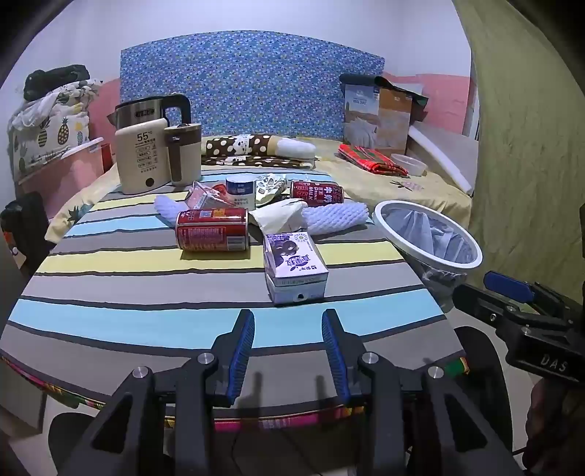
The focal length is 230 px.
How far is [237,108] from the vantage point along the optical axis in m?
1.239

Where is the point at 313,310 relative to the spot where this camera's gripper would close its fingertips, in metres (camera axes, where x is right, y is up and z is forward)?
(0.022, -0.016, 0.077)

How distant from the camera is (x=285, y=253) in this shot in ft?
0.716

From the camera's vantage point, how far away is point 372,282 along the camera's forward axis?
246 mm

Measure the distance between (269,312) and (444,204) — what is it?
0.971 m

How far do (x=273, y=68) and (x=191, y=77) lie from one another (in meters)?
0.544

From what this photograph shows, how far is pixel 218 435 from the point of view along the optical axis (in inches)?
4.31

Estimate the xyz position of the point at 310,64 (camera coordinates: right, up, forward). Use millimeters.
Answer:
(144, 1327, 1132)

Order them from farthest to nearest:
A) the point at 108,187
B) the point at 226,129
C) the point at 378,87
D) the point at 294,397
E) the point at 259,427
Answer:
the point at 226,129 → the point at 378,87 → the point at 108,187 → the point at 294,397 → the point at 259,427

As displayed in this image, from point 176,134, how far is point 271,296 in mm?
388

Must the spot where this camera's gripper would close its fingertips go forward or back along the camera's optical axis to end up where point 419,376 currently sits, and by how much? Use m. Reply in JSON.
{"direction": "back", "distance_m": 0.062}

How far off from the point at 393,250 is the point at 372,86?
1.259m

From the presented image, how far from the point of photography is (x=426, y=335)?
0.186 meters

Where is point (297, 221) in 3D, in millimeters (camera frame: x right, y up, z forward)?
(10, 50, 313)

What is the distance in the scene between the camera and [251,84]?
1157 mm

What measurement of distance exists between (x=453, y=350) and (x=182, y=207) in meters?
0.383

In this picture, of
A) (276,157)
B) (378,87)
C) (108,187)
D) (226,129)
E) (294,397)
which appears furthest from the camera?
(226,129)

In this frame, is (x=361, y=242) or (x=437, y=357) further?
(x=361, y=242)

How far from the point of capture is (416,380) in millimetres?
67

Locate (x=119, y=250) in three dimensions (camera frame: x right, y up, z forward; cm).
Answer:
(-23.9, 0.9, 24.8)

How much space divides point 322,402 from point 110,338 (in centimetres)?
19.0

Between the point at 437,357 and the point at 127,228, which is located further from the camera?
the point at 127,228

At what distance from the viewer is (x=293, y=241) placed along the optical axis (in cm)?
23.3

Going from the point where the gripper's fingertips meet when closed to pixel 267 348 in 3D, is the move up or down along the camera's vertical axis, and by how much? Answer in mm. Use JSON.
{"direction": "down", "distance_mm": 39}

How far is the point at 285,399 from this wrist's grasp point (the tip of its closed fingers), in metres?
0.066

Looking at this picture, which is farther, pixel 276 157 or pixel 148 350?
pixel 276 157

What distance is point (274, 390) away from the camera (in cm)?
14.2
